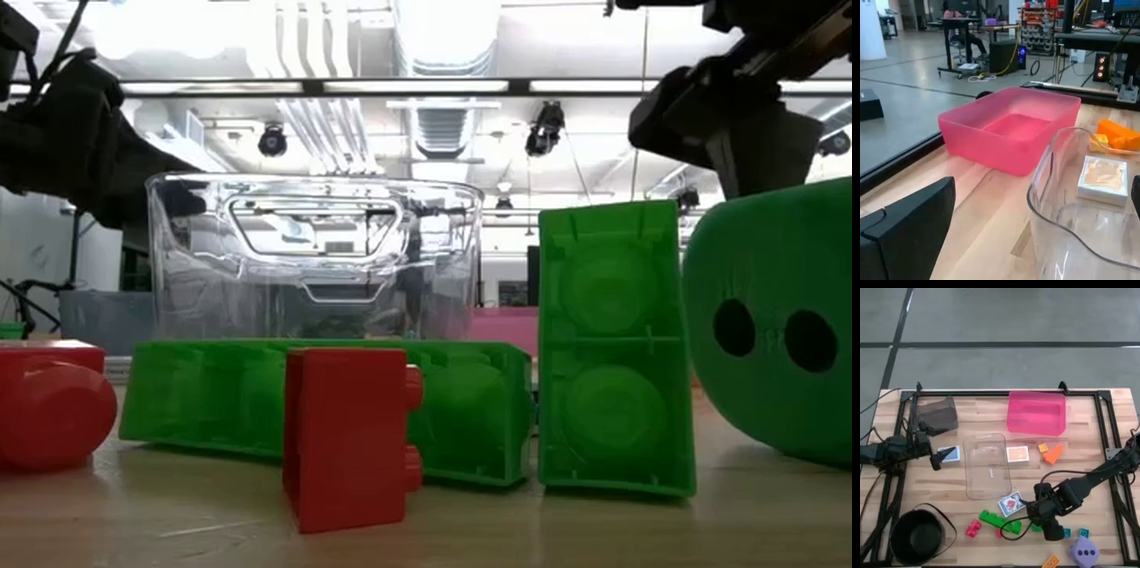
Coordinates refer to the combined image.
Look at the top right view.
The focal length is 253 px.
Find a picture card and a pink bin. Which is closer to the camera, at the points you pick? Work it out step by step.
Picture card: at (1105, 178), depth ≈ 36.0 cm
Pink bin: at (1009, 127), depth ≈ 57.0 cm
Depths: 36.0 < 57.0
Closer to the camera: picture card
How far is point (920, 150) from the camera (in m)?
0.439
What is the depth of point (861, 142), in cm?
230.9
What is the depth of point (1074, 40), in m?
1.234
